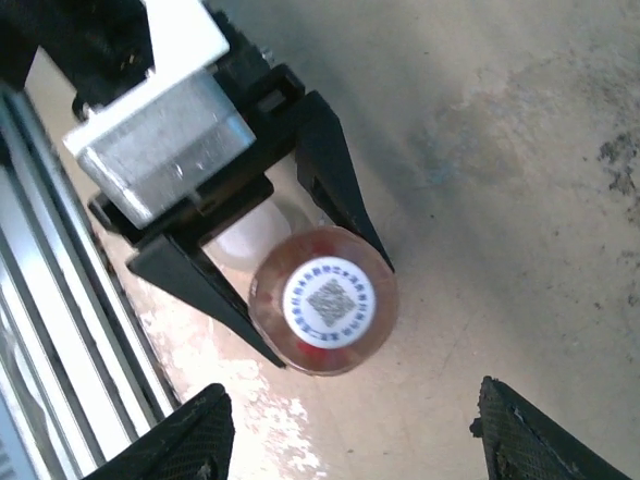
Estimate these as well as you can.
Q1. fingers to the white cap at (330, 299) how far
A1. 55 millimeters

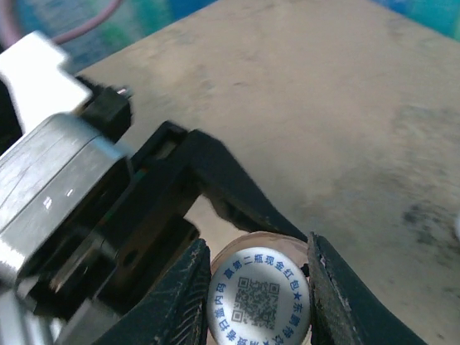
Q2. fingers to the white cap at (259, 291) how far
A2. 10 millimeters

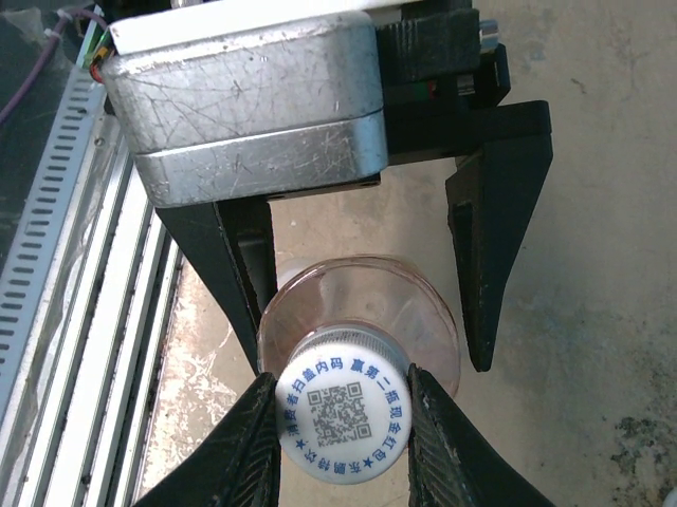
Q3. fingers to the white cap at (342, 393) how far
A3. 10 millimeters

